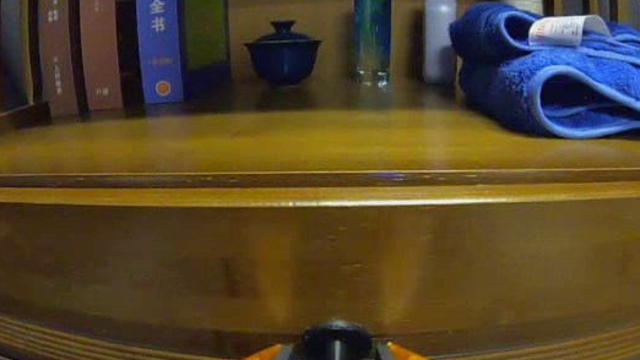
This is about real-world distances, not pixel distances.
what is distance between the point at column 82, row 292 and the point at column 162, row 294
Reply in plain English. The segment joining the point at column 82, row 292 and the point at column 162, row 294 has a length of 0.040m.
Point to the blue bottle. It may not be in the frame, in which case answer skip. column 373, row 21
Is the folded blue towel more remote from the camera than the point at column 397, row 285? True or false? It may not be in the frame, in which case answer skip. true
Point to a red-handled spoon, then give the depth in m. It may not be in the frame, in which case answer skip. skip
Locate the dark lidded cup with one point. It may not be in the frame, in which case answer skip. column 283, row 53
